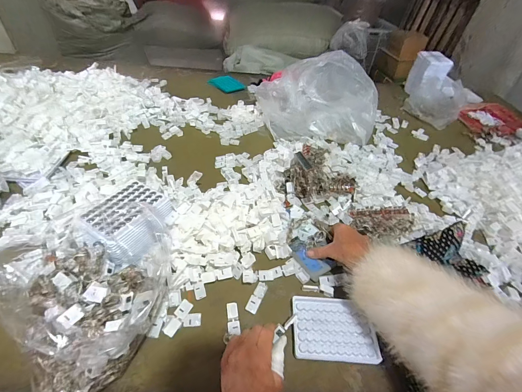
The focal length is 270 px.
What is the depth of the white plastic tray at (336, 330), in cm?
44.0
